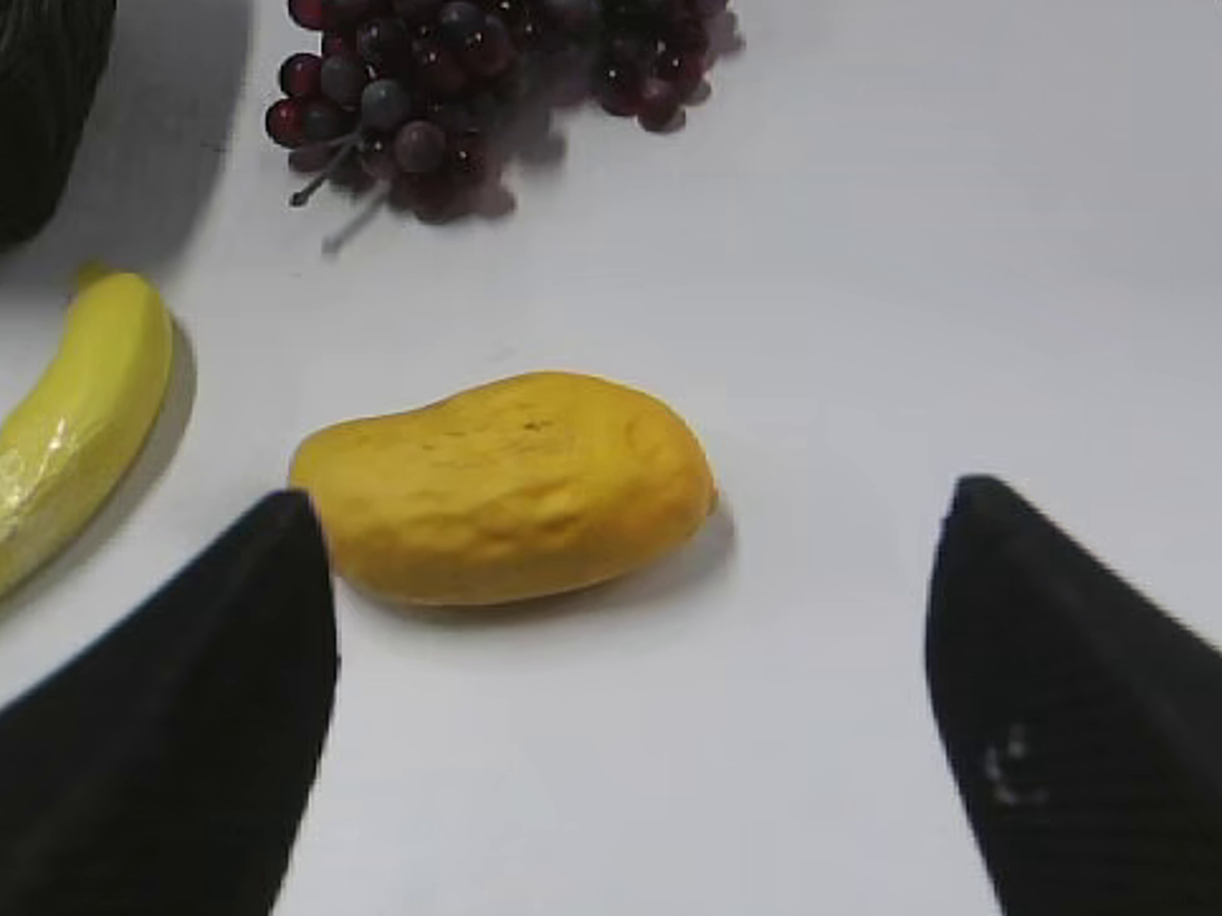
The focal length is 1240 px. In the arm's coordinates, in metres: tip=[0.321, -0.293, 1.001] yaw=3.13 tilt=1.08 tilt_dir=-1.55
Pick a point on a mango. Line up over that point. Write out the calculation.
Mango: at (507, 489)
Going straight down, the gripper lands: below the picture
Error right in the picture ≈ -0.039 m
Error up in the picture ≈ 0.110 m
Picture right, in the arm's axes = (cos(yaw), sin(yaw)) = (cos(3.13), sin(3.13)) = (-1.000, 0.012)
Picture up, in the arm's axes = (-sin(yaw), cos(yaw)) = (-0.012, -1.000)
Move = error right × picture right + error up × picture up = -0.039 × (-1.000, 0.012) + 0.110 × (-0.012, -1.000) = (0.038, -0.110) m
Target = tip + move = (0.321, -0.293) + (0.038, -0.110) = (0.359, -0.403) m
Length of the move = √(0.038² + (-0.110)²) = 0.116 m
Lined up before moving (within 0.02 m)? 0.116 ≥ 0.02, so no
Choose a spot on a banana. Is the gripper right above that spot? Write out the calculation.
Banana: at (1, 479)
Going straight down, the gripper lands: below the picture
Error right in the picture ≈ -0.181 m
Error up in the picture ≈ 0.127 m
Picture right, in the arm's axes = (cos(yaw), sin(yaw)) = (cos(3.13), sin(3.13)) = (-1.000, 0.012)
Picture up, in the arm's axes = (-sin(yaw), cos(yaw)) = (-0.012, -1.000)
Move = error right × picture right + error up × picture up = -0.181 × (-1.000, 0.012) + 0.127 × (-0.012, -1.000) = (0.179, -0.129) m
Target = tip + move = (0.321, -0.293) + (0.179, -0.129) = (0.500, -0.422) m
Length of the move = √(0.179² + (-0.129)²) = 0.221 m
Lined up (within 0.02 m)? 0.221 ≥ 0.02, so no
